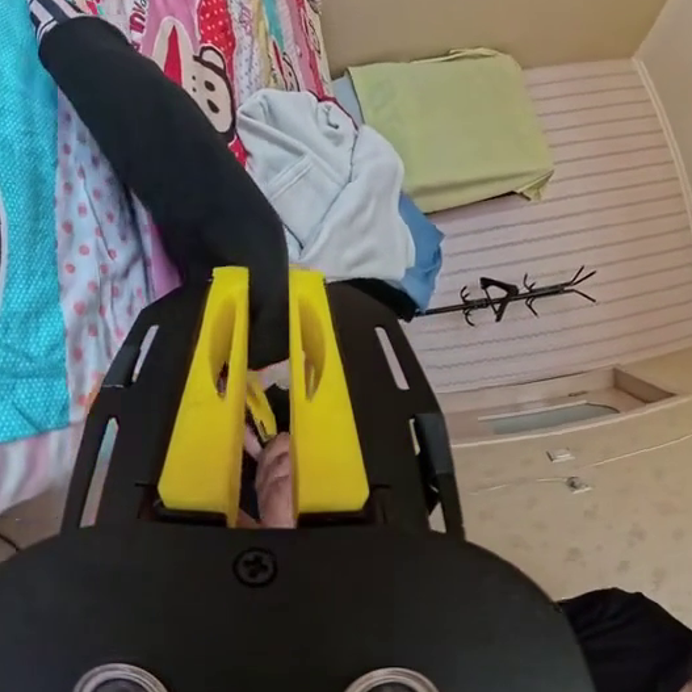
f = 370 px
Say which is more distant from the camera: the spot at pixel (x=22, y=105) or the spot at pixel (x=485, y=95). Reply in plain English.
The spot at pixel (x=485, y=95) is further away.
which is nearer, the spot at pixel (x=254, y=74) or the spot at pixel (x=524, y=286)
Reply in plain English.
That would be the spot at pixel (x=254, y=74).
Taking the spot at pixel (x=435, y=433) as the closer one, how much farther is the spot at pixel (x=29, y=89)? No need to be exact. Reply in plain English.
That's about 6 centimeters.
